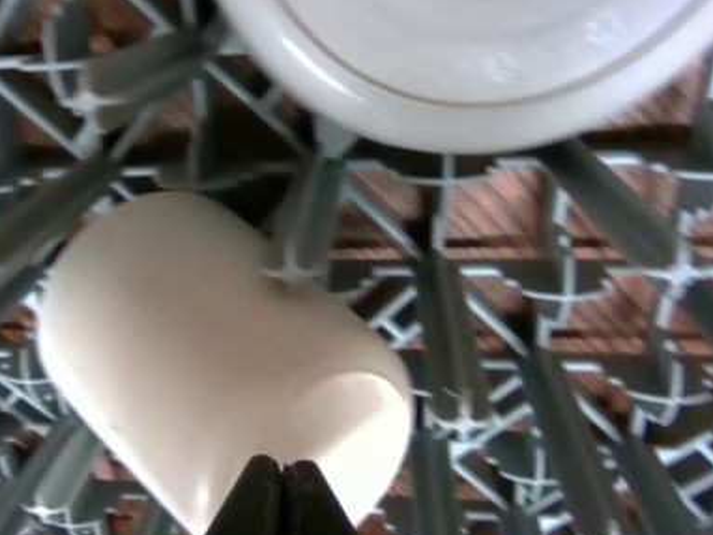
### need distance the spot at (650,139) to the spot at (199,333)
I need it in centimetres.
My estimate is 15.0 cm.

### What's the depth to the spot at (60,468) in centimetres?
Roughly 16.8 cm.

### What depth does the camera see the spot at (199,333) at in centimetres?
Approximately 13.1 cm.

### Which is closer to where the photo was taken from, the spot at (700,345) or the spot at (444,281)?
The spot at (444,281), I think.

### From where the camera sits, does the spot at (27,274) lie nearer than the spot at (296,326)?
no

### Estimate how far from the lens the spot at (650,139) is. I need it in centimetres.
I'd say 19.7 cm.

### Roughly how far is the spot at (27,274) from the spot at (60,468) in the actual scene in centimetres?
It's about 7.5 cm.

